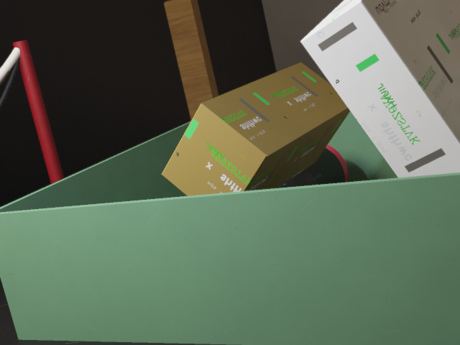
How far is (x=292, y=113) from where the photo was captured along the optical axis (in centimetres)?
69.9

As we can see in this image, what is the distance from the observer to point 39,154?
4.203 m

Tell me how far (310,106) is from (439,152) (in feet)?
0.469

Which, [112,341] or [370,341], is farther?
[112,341]

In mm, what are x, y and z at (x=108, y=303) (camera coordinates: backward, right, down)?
(-687, -102, 109)

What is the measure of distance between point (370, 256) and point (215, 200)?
122 millimetres

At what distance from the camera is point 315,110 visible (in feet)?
2.386

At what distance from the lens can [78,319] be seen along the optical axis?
70.9 centimetres

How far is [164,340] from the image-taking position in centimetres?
66.9

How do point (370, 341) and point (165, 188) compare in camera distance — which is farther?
point (165, 188)

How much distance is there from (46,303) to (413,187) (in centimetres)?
35.4

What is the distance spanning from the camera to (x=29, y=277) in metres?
0.723

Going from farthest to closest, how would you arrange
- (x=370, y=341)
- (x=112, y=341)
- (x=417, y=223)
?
(x=112, y=341) > (x=370, y=341) > (x=417, y=223)

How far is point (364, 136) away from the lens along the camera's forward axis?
96.2 cm

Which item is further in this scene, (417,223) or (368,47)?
(368,47)

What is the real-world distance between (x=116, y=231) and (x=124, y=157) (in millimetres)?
251

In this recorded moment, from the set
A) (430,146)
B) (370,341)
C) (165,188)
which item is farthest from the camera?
(165,188)

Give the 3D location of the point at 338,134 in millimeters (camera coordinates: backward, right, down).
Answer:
(-977, 128, -46)

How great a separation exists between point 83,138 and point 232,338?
3813 millimetres

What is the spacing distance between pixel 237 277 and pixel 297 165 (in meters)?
0.168

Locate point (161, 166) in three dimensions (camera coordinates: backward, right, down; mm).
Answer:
(-959, -80, -7)

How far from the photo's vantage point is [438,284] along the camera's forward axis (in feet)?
1.775

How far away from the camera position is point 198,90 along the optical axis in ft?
7.683
